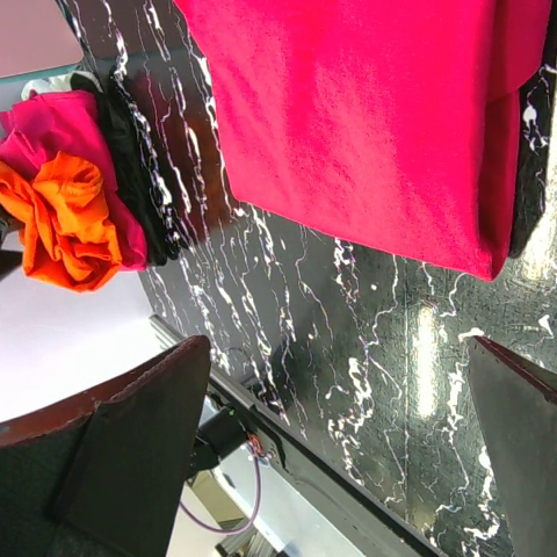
### Give me the range from the camera to the red cloth located at column 368, row 115. I need it in m. Format: JSON
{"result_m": 0.208}

### which way to nudge the arm for the red cloth located at column 368, row 115, left or right
Format: JSON
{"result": "right"}

